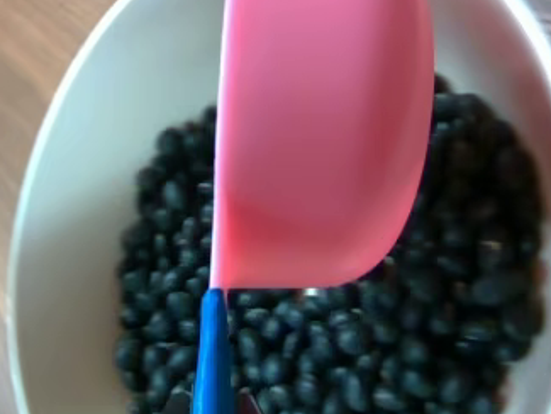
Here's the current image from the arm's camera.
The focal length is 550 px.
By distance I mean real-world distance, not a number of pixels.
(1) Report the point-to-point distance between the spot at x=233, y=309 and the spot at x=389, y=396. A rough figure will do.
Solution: Around 6 cm, point to point.
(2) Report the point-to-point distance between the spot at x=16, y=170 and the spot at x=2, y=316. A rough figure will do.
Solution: Around 11 cm, point to point.
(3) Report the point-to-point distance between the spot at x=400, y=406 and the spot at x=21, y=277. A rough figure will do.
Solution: Around 13 cm, point to point.
